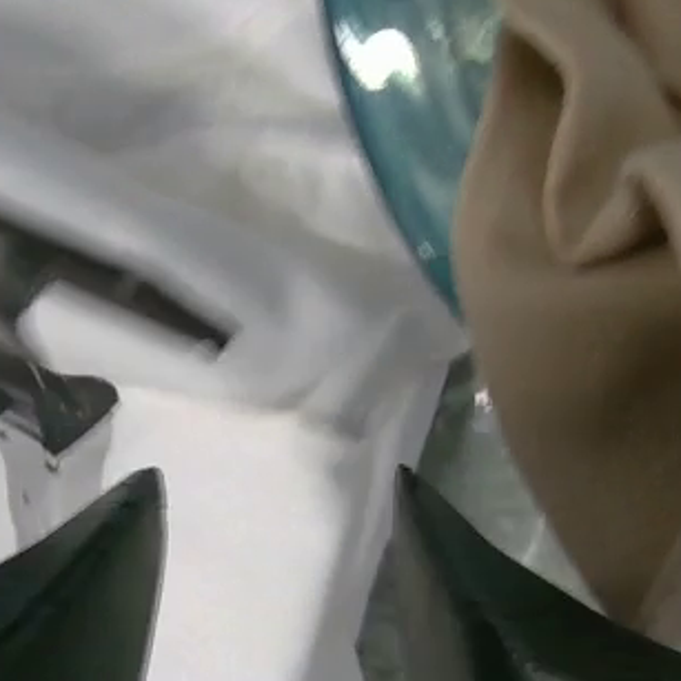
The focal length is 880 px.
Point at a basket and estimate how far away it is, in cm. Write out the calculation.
Position in the image: (367, 12)
Edge pixels: (340, 92), (492, 63)
Span in pixels = sqrt((492 - 340)**2 + (92 - 63)**2) = 155 px
Actual span ~ 2.0 cm
Distance from the camera = focal length * actual span / span in pixels = 880 * 2.0 / 155 = 11.4 cm
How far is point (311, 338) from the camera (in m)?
0.18
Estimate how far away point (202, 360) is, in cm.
18.6
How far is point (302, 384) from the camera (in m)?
0.18
